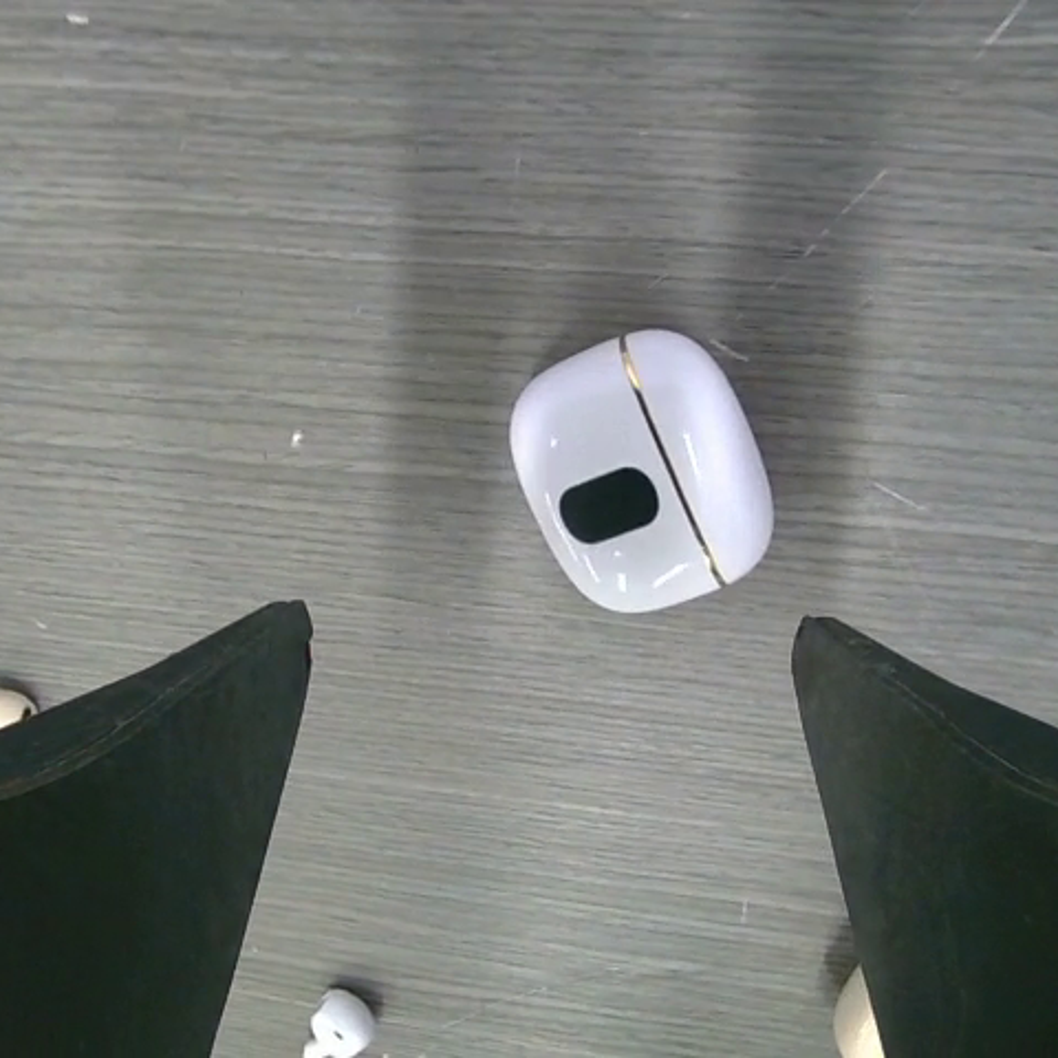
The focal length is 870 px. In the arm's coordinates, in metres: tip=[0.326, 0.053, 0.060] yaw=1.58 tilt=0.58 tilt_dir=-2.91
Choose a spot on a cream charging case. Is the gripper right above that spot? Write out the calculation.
Cream charging case: at (640, 472)
Where the gripper would land: (566, 583)
Offset right in the image ≈ 0.014 m
Offset up in the image ≈ 0.024 m
Image right, in the arm's axes = (cos(yaw), sin(yaw)) = (cos(1.58), sin(1.58)) = (-0.009, 1.000)
Image up, in the arm's axes = (-sin(yaw), cos(yaw)) = (-1.000, -0.009)
Move = offset right × image right + offset up × image up = 0.014 × (-0.009, 1.000) + 0.024 × (-1.000, -0.009) = (-0.024, 0.014) m
New position = tip + move = (0.326, 0.053) + (-0.024, 0.014) = (0.302, 0.067) m
Distance to move = √((-0.024)² + 0.014²) = 0.028 m
Lined up (within 0.02 m)? 0.028 ≥ 0.02, so no
